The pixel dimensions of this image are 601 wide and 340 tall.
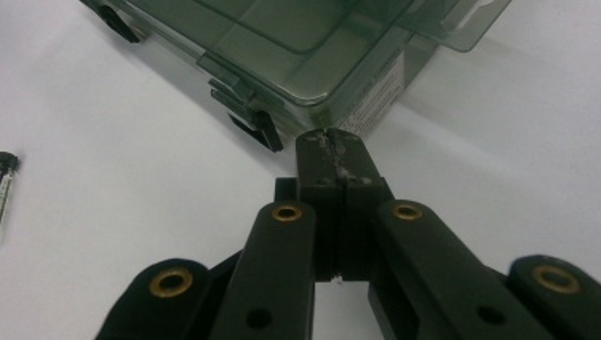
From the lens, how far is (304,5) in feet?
0.366

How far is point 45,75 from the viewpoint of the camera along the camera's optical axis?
212 mm

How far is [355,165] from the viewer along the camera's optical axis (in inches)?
3.44

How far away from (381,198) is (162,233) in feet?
0.337

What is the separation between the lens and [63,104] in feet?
0.648

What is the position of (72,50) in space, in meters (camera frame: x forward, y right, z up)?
(0.215, -0.143, 0.075)

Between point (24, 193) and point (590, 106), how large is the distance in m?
0.252

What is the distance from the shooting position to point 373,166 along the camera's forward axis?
0.087 meters

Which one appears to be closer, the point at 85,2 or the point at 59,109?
the point at 85,2

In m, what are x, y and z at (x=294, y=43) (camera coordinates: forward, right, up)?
(0.107, -0.002, 0.039)

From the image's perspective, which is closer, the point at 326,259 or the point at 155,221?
the point at 326,259

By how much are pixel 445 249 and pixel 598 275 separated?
0.071m

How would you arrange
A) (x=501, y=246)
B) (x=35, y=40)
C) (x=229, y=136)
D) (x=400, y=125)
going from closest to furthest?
(x=501, y=246) → (x=400, y=125) → (x=229, y=136) → (x=35, y=40)

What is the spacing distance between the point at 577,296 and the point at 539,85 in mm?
97

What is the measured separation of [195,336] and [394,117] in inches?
4.31

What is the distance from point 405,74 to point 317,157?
0.058m

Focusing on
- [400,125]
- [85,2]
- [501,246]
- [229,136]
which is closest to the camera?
[501,246]

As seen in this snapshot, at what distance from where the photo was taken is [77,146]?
0.181 meters

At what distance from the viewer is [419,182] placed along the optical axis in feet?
0.408

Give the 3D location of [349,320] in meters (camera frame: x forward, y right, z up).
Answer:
(0.113, 0.016, -0.049)

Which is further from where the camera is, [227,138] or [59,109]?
[59,109]

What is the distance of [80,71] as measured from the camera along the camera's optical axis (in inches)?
8.04

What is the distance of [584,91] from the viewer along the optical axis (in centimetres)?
12.0
